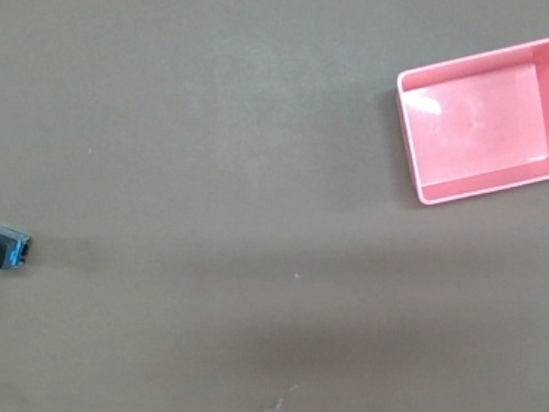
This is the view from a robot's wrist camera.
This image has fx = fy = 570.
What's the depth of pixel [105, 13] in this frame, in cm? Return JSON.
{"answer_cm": 54.4}
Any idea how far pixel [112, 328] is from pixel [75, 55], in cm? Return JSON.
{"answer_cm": 26.3}
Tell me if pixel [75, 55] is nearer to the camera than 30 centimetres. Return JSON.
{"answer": false}
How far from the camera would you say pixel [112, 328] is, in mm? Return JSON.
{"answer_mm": 568}
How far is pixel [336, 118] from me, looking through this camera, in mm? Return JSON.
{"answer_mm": 535}
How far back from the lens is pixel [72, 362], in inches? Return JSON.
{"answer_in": 22.6}
